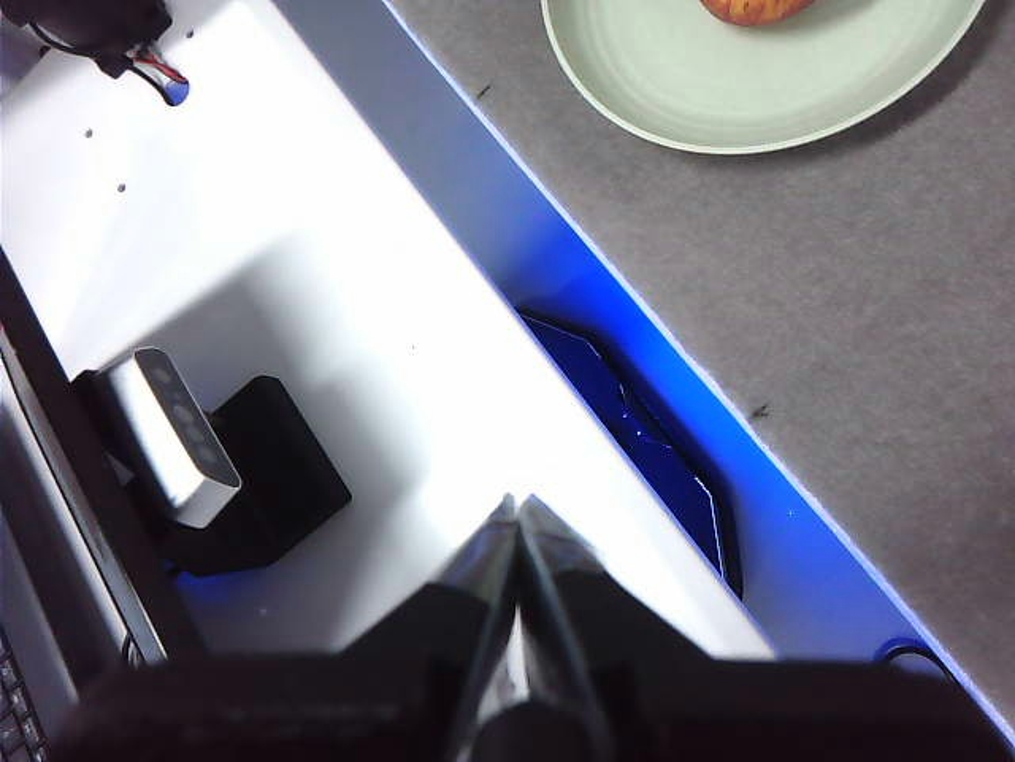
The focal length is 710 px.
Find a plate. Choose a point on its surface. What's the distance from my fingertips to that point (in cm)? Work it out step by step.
Where the fingertips would meet: at (519, 516), depth: about 13.4 cm
Plate: at (698, 88), depth: about 34.3 cm
Ahead = object depth - fingertip depth = 34.3 - 13.4 = 20.9 cm
Right of the fingertips: about 8.5 cm
Down from the fingertips: about -16.5 cm
Straight-line distance = sqrt(ahead^2 + right^2 + down^2) = sqrt(20.9^2 + 8.5^2 + (-16.5)^2) = 28.0 cm
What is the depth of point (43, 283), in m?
0.46
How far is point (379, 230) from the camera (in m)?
0.39
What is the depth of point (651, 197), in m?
0.35
